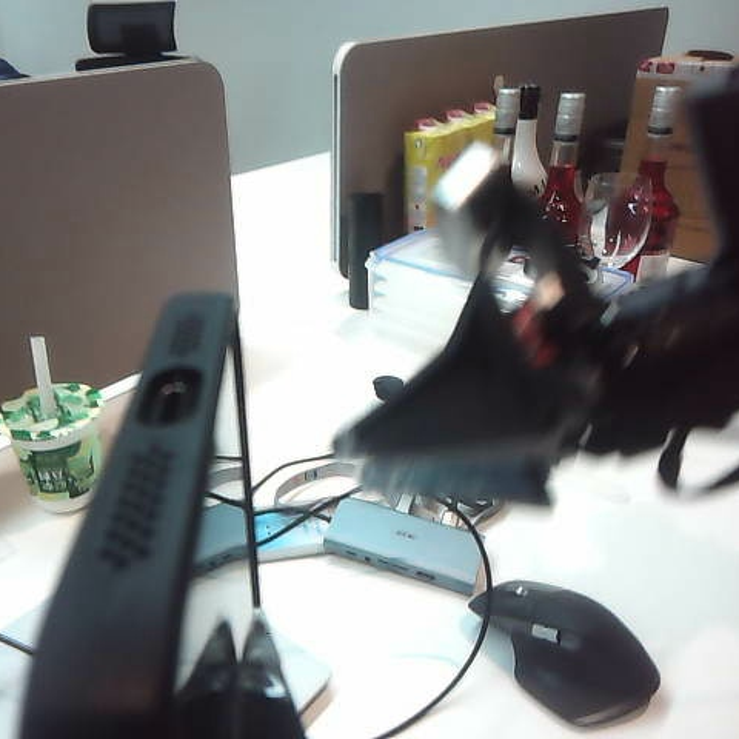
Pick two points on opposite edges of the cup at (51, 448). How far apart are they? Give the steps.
True span ~ 7.4 cm
Opposite edges: (13, 448), (100, 448)
Span in the image = 100 - 13 = 87 px
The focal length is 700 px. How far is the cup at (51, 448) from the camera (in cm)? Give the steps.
Distance from the camera = focal length * true span / span in the image = 700 * 7.4 / 87 = 59.5 cm
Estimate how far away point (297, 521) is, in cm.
60.4
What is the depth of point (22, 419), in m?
0.60
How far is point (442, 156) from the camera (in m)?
1.00
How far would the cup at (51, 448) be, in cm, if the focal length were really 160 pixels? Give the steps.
Distance from the camera = focal length * true span / span in the image = 160 * 7.4 / 87 = 13.6 cm
